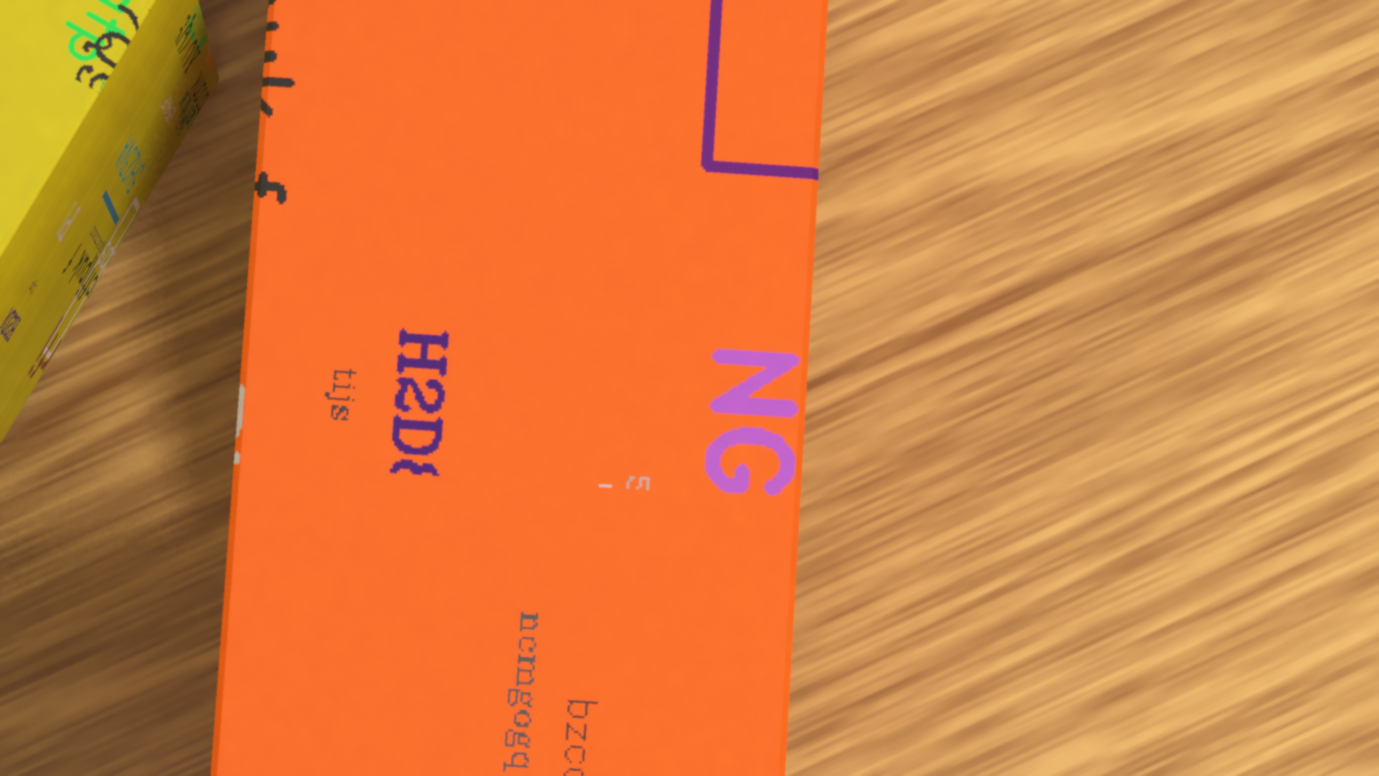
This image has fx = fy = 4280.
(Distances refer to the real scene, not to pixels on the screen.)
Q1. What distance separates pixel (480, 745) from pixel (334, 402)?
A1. Roughly 1.7 inches.

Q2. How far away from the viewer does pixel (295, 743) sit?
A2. Roughly 19.7 inches from the viewpoint.

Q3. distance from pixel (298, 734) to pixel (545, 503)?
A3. It comes to 1.6 inches.

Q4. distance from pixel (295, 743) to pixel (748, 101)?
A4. Around 3.7 inches.

